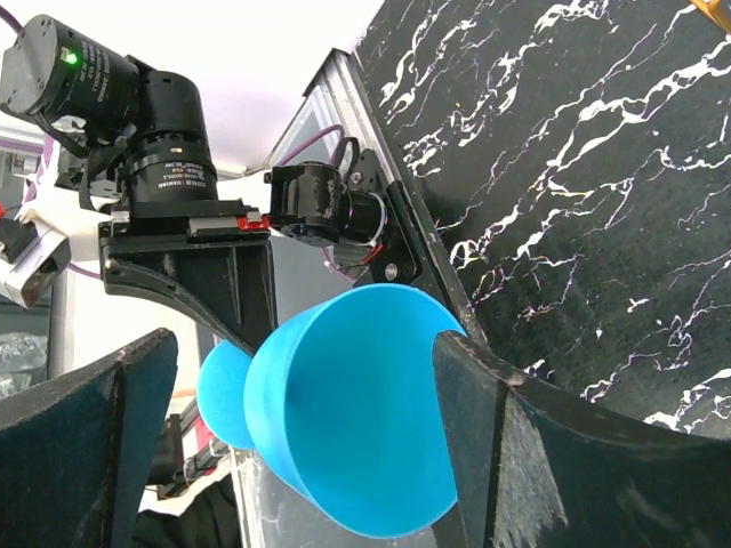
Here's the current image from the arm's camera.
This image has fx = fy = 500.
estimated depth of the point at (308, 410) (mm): 191
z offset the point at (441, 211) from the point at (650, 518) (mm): 479
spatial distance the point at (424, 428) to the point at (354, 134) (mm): 555
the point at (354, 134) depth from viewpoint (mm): 685
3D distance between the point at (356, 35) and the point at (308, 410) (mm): 643
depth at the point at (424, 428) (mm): 191
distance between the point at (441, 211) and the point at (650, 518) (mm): 490
